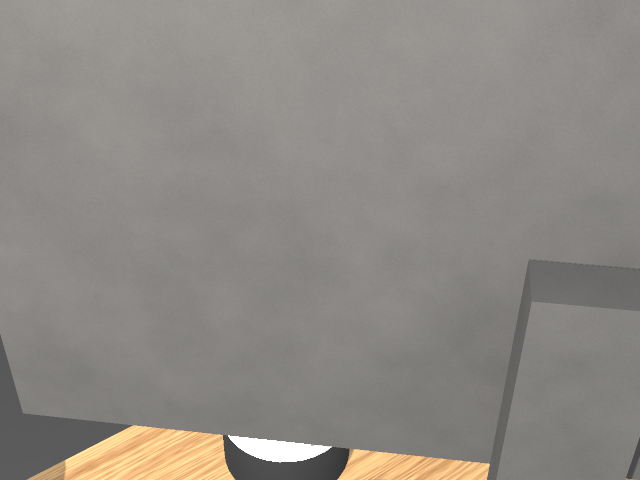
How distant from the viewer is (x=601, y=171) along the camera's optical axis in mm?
338

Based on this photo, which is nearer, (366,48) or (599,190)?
(366,48)

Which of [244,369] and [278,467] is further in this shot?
[278,467]

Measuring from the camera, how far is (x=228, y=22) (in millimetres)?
321

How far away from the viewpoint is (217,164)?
1.177 ft

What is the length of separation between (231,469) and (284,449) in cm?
6.3

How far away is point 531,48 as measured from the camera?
12.30 inches

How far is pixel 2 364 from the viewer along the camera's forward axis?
5.053 ft

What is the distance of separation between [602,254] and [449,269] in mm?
61

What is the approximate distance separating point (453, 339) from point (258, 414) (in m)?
0.109

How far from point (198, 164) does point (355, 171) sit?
2.45 inches

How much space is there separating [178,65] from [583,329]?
18.3cm

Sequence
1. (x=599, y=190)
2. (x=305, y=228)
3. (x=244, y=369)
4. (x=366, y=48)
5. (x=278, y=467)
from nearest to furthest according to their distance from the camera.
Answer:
1. (x=366, y=48)
2. (x=599, y=190)
3. (x=305, y=228)
4. (x=244, y=369)
5. (x=278, y=467)

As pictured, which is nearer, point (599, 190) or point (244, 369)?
point (599, 190)

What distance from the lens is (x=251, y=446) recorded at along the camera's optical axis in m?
0.582

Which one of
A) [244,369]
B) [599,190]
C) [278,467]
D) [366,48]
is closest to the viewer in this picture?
[366,48]

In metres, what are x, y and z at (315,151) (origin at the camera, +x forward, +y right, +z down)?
(0.349, -0.002, -0.034)

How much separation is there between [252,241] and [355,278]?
4.6 centimetres

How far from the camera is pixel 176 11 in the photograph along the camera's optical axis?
32.1cm

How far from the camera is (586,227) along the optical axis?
35.4 cm

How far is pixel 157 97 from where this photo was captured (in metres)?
0.344

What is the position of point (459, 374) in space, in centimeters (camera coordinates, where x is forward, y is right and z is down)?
(41.2, 6.3, 6.1)

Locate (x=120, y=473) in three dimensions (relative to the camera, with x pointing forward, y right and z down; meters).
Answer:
(0.624, -0.137, 0.160)
